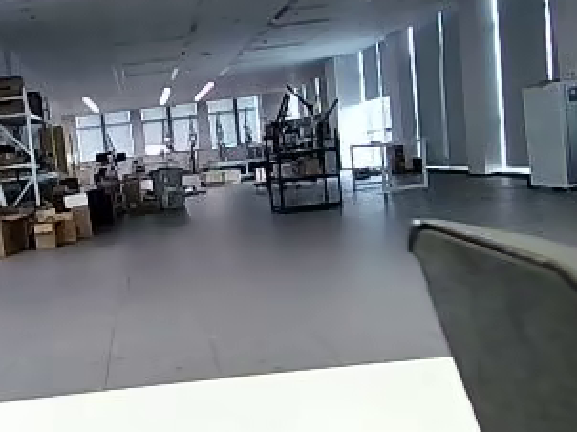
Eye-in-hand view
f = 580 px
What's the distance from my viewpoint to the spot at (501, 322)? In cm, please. 7.9 cm
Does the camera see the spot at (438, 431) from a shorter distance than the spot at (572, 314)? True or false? false
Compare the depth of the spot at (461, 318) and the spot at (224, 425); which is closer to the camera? the spot at (461, 318)
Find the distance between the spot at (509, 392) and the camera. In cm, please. 7.9 cm
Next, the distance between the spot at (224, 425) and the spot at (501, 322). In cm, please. 42.9 cm
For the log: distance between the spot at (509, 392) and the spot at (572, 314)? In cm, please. 1.6 cm
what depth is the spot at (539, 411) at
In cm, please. 7.3 cm
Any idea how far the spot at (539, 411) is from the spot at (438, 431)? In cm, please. 42.2 cm
